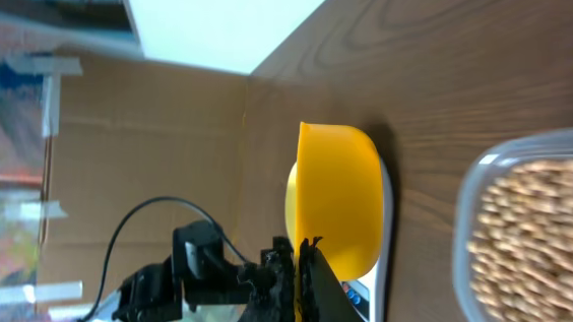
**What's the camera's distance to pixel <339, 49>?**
roughly 524 mm

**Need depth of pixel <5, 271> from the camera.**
roughly 970 mm

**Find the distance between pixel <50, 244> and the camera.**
roughly 1001 mm

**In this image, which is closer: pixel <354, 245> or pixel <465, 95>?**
pixel <354, 245>

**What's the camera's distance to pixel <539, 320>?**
roughly 165 mm

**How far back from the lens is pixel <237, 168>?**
roughly 1157 mm

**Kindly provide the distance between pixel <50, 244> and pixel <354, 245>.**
roughly 1182 mm

